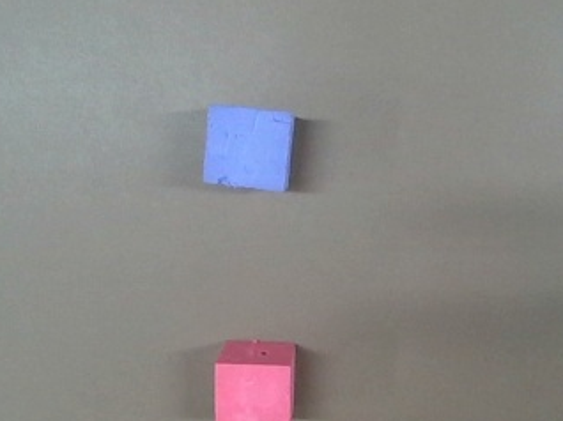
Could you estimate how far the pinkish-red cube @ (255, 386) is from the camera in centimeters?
53.7
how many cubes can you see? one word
Two
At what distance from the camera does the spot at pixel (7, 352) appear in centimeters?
60.7
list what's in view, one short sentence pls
A blue-purple cube and a pinkish-red cube on a plain grey-brown surface.
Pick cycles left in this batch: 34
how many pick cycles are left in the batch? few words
34 pick cycles
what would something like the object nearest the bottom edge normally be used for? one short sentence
It looks like a toy block, normally used for stacking or building.
